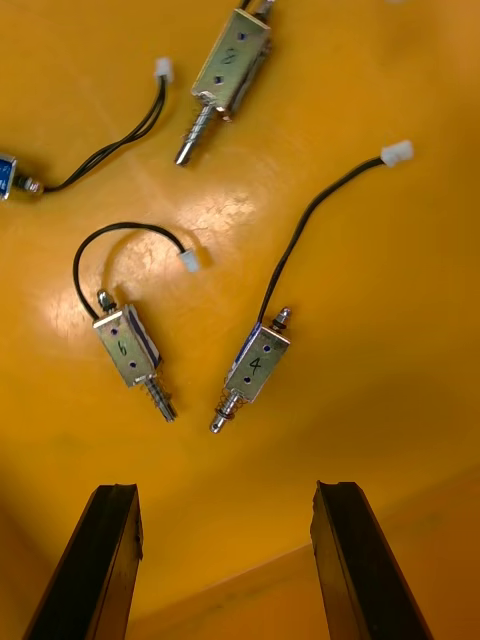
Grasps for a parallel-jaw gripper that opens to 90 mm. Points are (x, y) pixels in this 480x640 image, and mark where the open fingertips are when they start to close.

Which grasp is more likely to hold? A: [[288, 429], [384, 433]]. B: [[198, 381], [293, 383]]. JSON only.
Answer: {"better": "B", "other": "misses"}

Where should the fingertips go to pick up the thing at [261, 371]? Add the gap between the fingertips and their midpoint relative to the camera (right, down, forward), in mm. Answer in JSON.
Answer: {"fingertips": [[212, 339], [297, 377]], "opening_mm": 39, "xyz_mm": [10, 20, 162]}

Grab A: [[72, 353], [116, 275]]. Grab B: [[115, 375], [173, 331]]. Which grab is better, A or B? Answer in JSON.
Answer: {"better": "B", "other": "blocked"}

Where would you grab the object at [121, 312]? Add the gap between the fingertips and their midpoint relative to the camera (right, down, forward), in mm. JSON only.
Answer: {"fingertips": [[106, 370], [179, 337]], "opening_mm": 36, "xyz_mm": [-37, 18, 166]}

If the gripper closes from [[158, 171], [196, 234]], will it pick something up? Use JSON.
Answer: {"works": false, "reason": "finger_hits_object"}

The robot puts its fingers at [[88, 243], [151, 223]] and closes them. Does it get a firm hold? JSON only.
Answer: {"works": false, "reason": "too_narrow"}

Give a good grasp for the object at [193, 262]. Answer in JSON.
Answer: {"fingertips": [[102, 201], [135, 265]]}

